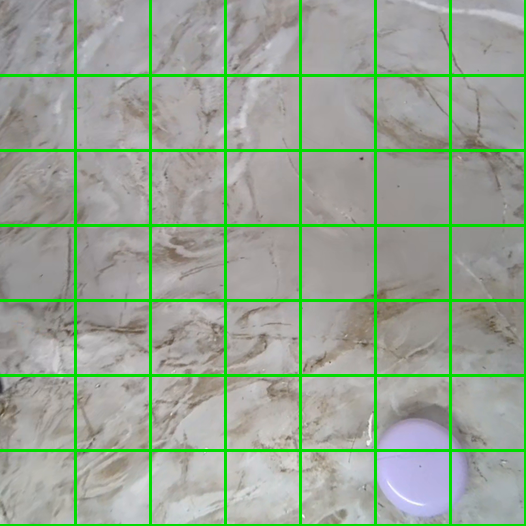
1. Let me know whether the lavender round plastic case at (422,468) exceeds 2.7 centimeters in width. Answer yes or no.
yes
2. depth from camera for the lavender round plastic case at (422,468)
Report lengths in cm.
24.2
